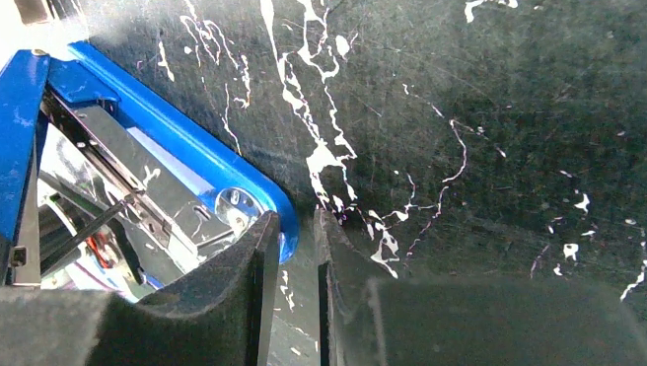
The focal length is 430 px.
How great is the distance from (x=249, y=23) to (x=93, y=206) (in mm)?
311

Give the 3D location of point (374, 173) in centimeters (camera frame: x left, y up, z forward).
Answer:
(-1.5, 0.3, 12.6)

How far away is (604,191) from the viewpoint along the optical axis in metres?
0.09

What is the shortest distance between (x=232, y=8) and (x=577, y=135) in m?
0.10

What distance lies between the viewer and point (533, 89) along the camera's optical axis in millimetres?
85

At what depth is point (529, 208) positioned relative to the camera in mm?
99

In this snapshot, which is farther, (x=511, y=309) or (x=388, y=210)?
(x=388, y=210)

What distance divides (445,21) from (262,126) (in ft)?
0.26

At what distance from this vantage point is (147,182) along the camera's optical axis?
18.1 centimetres

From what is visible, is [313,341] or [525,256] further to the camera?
[313,341]

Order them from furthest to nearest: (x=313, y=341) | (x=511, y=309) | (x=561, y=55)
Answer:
(x=313, y=341)
(x=561, y=55)
(x=511, y=309)

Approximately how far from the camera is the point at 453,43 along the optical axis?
91 mm

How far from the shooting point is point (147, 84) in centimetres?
18.7

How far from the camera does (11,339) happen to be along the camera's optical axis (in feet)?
0.10

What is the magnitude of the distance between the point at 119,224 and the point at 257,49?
0.27 metres

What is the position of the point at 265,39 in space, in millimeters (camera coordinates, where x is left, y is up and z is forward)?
(17, 43, 126)

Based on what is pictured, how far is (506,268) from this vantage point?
0.369 feet

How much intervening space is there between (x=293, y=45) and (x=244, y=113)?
0.04 m

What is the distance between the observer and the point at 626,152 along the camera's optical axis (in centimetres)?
8.0

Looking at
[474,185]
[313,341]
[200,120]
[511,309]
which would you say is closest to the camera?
[511,309]

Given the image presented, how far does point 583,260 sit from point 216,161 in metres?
0.12

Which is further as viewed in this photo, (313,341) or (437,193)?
(313,341)

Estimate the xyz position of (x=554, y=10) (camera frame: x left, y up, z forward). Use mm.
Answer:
(-41, 31, 76)
